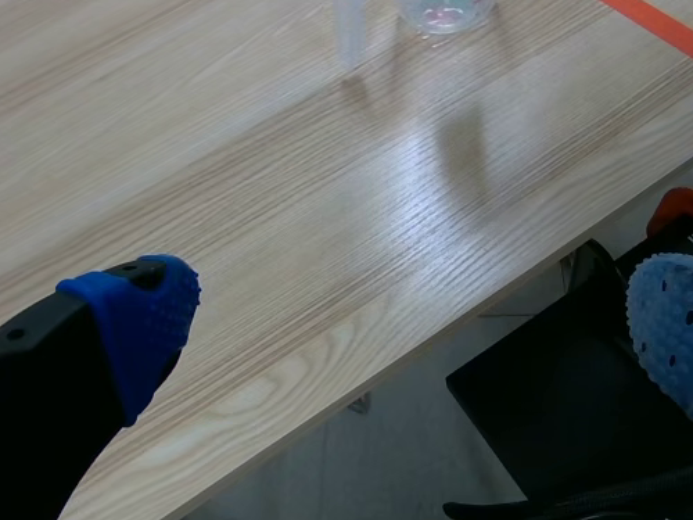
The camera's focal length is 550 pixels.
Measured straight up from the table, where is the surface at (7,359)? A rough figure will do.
About 216 millimetres.
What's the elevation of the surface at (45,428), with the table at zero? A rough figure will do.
About 205 millimetres.
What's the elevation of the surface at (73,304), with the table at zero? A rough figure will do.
About 207 millimetres.
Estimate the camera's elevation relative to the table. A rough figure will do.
About 274 millimetres.
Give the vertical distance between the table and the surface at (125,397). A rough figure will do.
About 190 millimetres.
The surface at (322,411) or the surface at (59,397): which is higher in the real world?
The surface at (59,397).
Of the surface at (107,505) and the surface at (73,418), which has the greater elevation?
The surface at (73,418).
